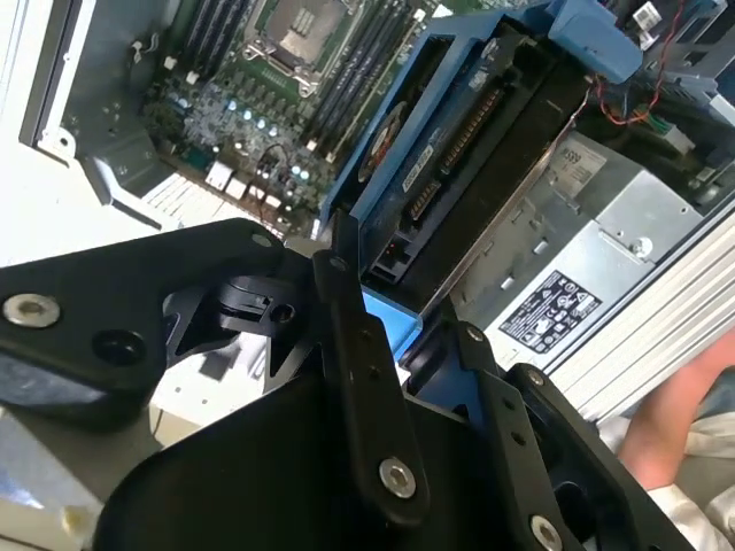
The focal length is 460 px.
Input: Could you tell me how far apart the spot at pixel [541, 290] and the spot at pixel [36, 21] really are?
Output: 14.2 inches
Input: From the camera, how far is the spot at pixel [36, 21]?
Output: 10.0 inches
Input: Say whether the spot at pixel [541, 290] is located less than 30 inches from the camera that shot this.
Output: Yes
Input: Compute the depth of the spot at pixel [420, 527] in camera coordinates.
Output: 2.4 inches
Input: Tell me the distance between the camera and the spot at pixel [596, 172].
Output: 13.1 inches
